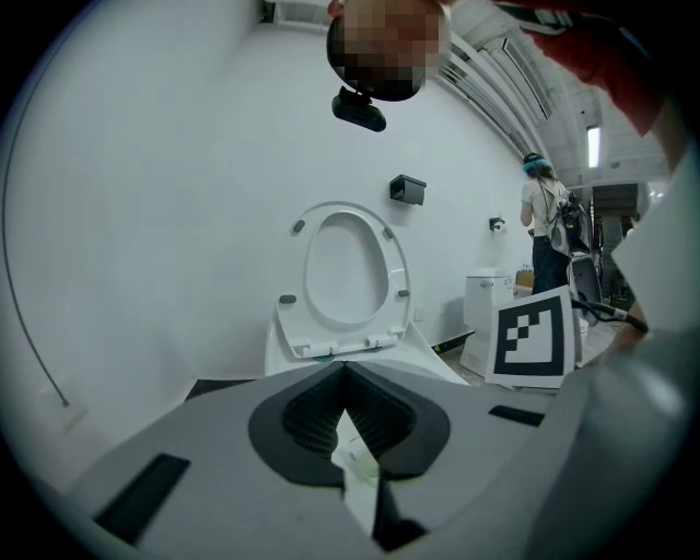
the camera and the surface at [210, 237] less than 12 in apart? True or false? false
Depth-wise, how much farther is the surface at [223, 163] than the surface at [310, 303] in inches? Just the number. 5.6
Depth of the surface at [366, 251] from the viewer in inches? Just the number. 18.7
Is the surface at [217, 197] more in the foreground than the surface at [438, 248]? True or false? true
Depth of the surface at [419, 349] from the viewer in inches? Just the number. 16.6
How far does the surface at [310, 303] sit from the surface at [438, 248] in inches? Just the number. 35.5
